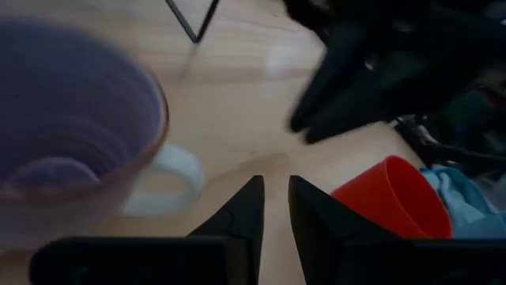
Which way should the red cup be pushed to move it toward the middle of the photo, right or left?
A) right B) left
B
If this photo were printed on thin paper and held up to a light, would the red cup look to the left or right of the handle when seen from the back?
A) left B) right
A
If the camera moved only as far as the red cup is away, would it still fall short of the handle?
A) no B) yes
A
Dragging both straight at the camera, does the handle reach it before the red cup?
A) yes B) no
A
